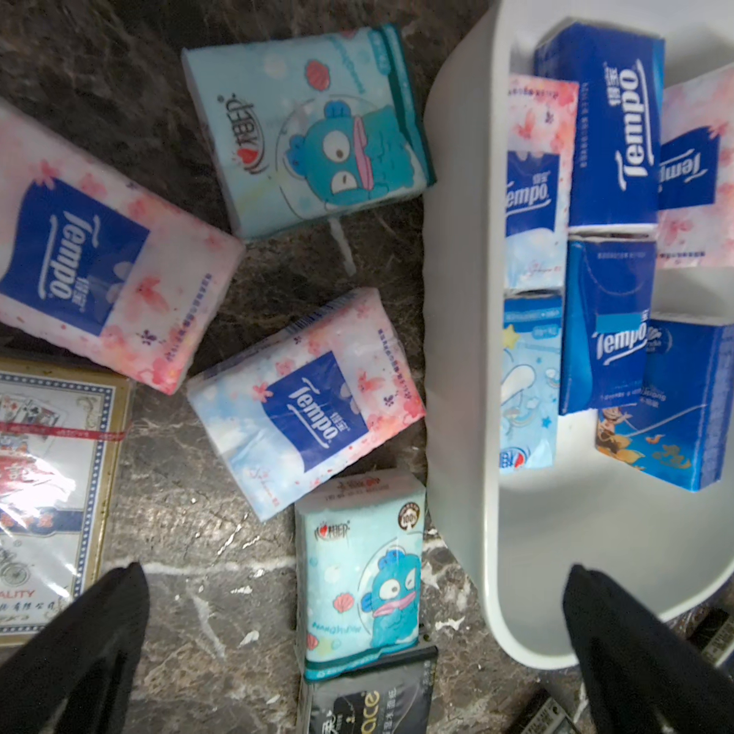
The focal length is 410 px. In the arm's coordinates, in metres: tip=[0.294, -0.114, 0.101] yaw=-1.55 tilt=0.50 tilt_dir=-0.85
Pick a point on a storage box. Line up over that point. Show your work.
Storage box: at (457, 355)
Where the gripper would land: (303, 482)
Gap right in the image ~ 0.053 m
Gap up in the image ~ 0.042 m
Image right, in the arm's axes = (cos(yaw), sin(yaw)) = (cos(-1.55), sin(-1.55)) = (0.021, -1.000)
Image up, in the arm's axes = (-sin(yaw), cos(yaw)) = (1.000, 0.021)
Move = gap right * image right + gap up * image up = 0.053 * (0.021, -1.000) + 0.042 * (1.000, 0.021) = (0.043, -0.052) m
Target = tip + move = (0.294, -0.114) + (0.043, -0.052) = (0.337, -0.166) m
Length of the move = sqrt(0.043**2 + (-0.052)**2) = 0.067 m
Already lined up (within 0.02 m)? 0.067 >= 0.02, so no
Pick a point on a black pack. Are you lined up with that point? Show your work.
Black pack: at (367, 706)
Where the gripper would land: (303, 482)
Gap right in the image ~ 0.029 m
Gap up in the image ~ -0.109 m
Image right, in the arm's axes = (cos(yaw), sin(yaw)) = (cos(-1.55), sin(-1.55)) = (0.021, -1.000)
Image up, in the arm's axes = (-sin(yaw), cos(yaw)) = (1.000, 0.021)
Move = gap right * image right + gap up * image up = 0.029 * (0.021, -1.000) + (-0.109) * (1.000, 0.021) = (-0.108, -0.031) m
Target = tip + move = (0.294, -0.114) + (-0.108, -0.031) = (0.186, -0.145) m
Length of the move = sqrt((-0.108)**2 + (-0.031)**2) = 0.112 m
Lined up (within 0.02 m)? 0.112 >= 0.02, so no
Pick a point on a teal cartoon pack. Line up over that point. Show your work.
Teal cartoon pack: at (361, 566)
Where the gripper would land: (303, 482)
Gap right in the image ~ 0.022 m
Gap up in the image ~ -0.036 m
Image right, in the arm's axes = (cos(yaw), sin(yaw)) = (cos(-1.55), sin(-1.55)) = (0.021, -1.000)
Image up, in the arm's axes = (-sin(yaw), cos(yaw)) = (1.000, 0.021)
Move = gap right * image right + gap up * image up = 0.022 * (0.021, -1.000) + (-0.036) * (1.000, 0.021) = (-0.036, -0.023) m
Target = tip + move = (0.294, -0.114) + (-0.036, -0.023) = (0.258, -0.137) m
Length of the move = sqrt((-0.036)**2 + (-0.023)**2) = 0.043 m
Already lined up (within 0.02 m)? 0.043 >= 0.02, so no
